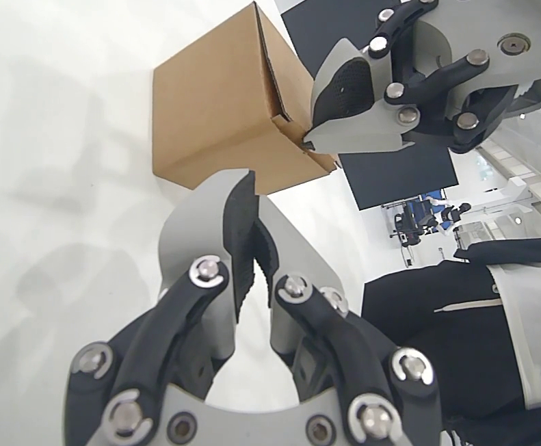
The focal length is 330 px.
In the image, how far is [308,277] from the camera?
3.68 inches

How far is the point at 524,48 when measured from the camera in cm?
13.4

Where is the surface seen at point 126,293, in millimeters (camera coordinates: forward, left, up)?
(153, 69, -34)

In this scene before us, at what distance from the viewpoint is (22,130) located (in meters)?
0.13

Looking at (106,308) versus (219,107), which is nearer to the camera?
(106,308)

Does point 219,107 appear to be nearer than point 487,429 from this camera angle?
Yes

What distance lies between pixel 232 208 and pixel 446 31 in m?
0.14

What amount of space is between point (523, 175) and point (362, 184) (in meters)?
7.03

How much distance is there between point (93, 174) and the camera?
0.502 ft

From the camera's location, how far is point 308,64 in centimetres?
104.1

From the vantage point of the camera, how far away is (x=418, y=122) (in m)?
0.15

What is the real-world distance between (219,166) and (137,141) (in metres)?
0.05

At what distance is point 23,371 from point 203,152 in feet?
0.40

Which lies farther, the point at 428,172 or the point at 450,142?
the point at 428,172

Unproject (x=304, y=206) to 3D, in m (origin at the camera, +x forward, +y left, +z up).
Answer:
(0.391, -0.040, 0.020)

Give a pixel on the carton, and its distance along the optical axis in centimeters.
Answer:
[213,122], 17.2 centimeters

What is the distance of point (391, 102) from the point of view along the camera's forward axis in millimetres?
151

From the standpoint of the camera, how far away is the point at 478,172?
6660 millimetres
